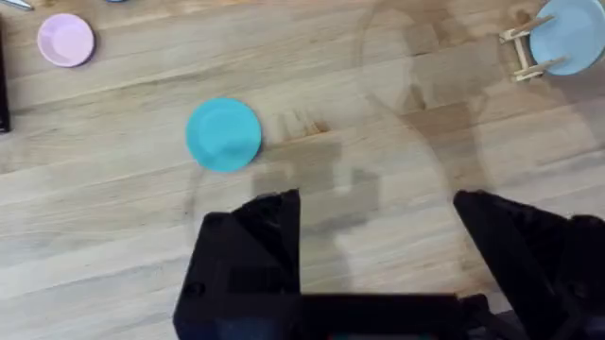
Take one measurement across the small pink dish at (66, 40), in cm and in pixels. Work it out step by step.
True size ≈ 8.4 cm
Opposite edges: (37, 40), (95, 40)
Apparent size = 95 − 37 = 58 px
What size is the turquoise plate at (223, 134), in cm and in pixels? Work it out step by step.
True size ≈ 11.7 cm
Opposite edges: (185, 135), (261, 135)
Apparent size = 261 − 185 = 76 px
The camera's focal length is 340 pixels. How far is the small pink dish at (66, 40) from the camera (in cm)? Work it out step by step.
Depth = focal length × true size / apparent size = 340 × 8.4 / 58 = 49.2 cm
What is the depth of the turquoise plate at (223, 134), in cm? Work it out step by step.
Depth = focal length × true size / apparent size = 340 × 11.7 / 76 = 52.3 cm
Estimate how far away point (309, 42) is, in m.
0.552
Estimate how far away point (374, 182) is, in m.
0.559
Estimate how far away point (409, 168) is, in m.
0.563
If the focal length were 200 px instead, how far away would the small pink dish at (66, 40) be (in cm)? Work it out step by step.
Depth = focal length × true size / apparent size = 200 × 8.4 / 58 = 29.0 cm
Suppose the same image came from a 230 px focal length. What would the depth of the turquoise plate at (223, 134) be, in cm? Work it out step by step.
Depth = focal length × true size / apparent size = 230 × 11.7 / 76 = 35.4 cm
